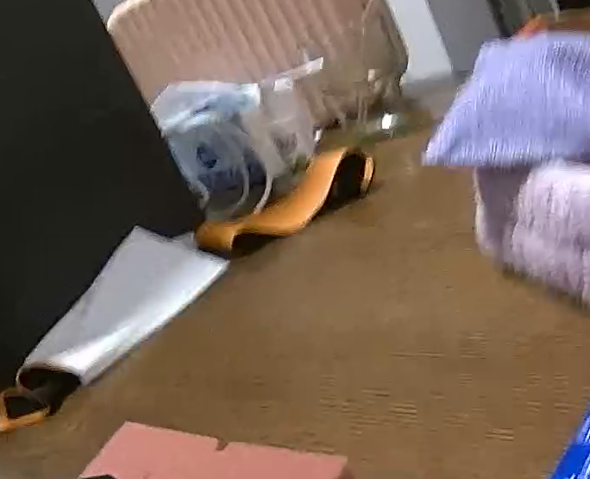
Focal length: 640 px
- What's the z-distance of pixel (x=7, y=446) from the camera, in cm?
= 33.5
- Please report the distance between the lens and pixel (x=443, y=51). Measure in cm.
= 281.0
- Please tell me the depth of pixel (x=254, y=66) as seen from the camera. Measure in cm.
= 68.9
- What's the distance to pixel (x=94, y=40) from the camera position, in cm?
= 46.2
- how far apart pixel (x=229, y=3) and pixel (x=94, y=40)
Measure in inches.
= 9.5
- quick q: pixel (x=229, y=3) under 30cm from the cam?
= no
